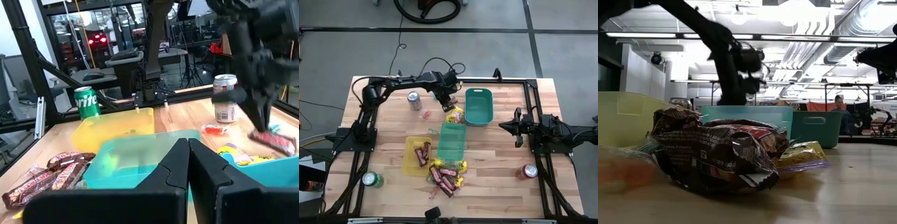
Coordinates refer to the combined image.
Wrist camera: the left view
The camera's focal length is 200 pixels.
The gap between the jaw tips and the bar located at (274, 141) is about 332 mm.
